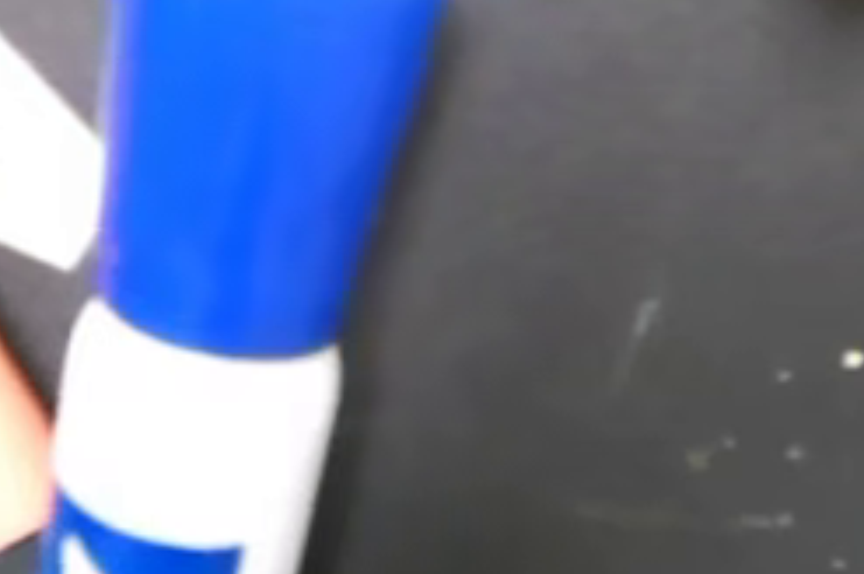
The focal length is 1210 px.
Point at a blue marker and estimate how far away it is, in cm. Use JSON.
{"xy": [274, 19], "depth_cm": 6.0}
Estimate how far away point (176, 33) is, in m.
0.061
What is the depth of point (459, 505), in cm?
8.9
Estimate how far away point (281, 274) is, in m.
0.067
